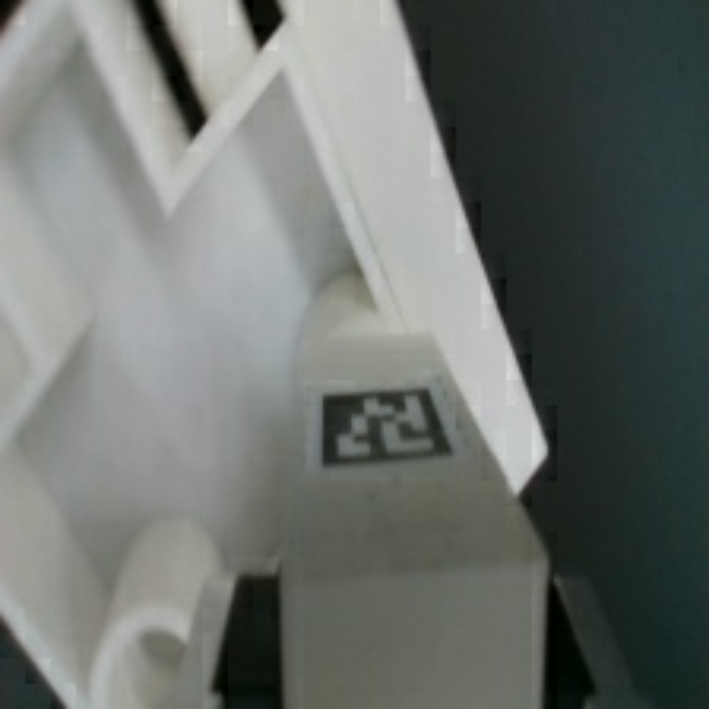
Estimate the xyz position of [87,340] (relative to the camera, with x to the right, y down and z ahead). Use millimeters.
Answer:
(-76, -1, 139)

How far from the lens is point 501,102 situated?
0.479 ft

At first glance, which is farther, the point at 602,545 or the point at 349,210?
the point at 602,545

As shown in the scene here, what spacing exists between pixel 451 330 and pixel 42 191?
10.8 centimetres

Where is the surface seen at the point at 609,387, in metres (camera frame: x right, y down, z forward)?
(0.084, 0.007, 0.168)

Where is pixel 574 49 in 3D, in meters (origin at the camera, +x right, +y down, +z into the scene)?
(0.063, -0.049, 0.147)

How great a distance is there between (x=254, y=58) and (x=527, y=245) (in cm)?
8.7

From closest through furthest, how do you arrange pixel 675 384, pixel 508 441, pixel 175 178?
1. pixel 175 178
2. pixel 508 441
3. pixel 675 384

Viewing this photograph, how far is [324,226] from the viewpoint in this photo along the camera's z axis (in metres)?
0.143

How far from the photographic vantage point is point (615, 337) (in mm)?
165

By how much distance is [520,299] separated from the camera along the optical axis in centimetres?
15.8

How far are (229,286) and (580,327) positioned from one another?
0.364 ft

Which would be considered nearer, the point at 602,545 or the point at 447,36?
the point at 447,36

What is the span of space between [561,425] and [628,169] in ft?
0.164

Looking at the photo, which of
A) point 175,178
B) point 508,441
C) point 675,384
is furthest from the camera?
point 675,384

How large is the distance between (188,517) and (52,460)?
0.038 meters

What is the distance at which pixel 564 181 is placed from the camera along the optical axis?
0.153 meters

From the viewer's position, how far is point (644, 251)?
0.162 meters

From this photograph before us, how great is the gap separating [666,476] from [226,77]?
0.539ft

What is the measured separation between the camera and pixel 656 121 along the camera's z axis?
15.5 cm

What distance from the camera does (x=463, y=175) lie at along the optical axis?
148 millimetres

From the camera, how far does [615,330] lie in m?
0.165

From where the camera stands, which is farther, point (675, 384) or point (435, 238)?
point (675, 384)
